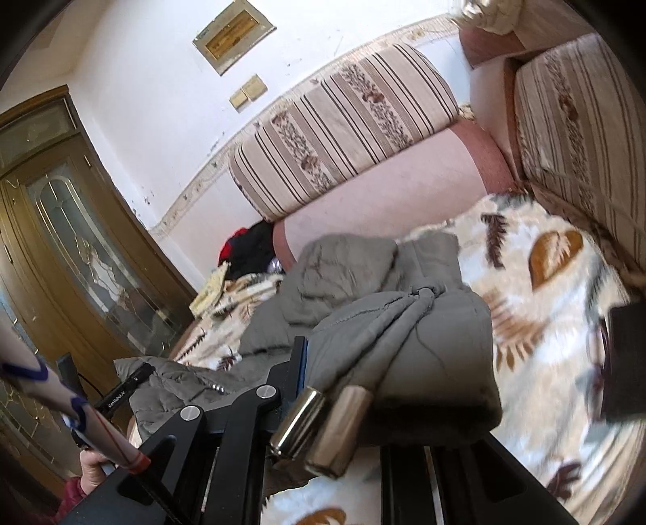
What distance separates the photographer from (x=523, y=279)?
0.30m

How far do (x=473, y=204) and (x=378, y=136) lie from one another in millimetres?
327

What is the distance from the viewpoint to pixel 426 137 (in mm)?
591

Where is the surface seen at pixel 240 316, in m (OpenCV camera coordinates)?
(-0.271, 0.131, 0.825)

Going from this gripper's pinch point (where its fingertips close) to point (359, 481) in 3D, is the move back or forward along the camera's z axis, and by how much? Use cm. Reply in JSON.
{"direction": "forward", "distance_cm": 9.4}

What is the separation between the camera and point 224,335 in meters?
0.79

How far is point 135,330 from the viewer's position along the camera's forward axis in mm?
1093

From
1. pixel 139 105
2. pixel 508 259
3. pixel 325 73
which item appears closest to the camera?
pixel 508 259

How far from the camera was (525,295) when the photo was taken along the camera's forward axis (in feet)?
0.91

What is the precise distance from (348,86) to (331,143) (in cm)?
20.0

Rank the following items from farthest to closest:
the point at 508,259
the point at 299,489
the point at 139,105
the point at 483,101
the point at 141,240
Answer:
the point at 141,240, the point at 139,105, the point at 483,101, the point at 508,259, the point at 299,489

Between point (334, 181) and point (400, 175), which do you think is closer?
point (400, 175)

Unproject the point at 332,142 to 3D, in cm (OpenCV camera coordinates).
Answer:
(4.0, -40.5, 66.3)

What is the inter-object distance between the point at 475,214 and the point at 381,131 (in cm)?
34.8

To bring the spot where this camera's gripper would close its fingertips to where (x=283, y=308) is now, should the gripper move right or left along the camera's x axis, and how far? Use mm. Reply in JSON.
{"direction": "left", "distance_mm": 78}

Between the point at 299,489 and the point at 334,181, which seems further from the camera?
the point at 334,181

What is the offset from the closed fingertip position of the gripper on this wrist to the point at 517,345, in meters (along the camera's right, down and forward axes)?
(0.253, 0.049, 0.107)

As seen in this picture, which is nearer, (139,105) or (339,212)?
(339,212)

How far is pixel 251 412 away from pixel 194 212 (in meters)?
1.38

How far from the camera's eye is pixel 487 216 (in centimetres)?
46.3

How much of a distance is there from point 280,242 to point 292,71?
0.67 meters

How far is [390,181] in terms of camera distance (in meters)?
0.63

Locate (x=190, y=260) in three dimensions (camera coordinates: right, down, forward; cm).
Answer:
(-83.3, -11.7, 145.4)

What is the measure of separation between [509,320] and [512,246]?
0.565 feet

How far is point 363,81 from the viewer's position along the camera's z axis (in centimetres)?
55.1

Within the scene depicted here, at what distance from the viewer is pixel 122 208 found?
114.5 cm

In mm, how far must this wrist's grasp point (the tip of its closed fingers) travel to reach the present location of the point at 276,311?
428
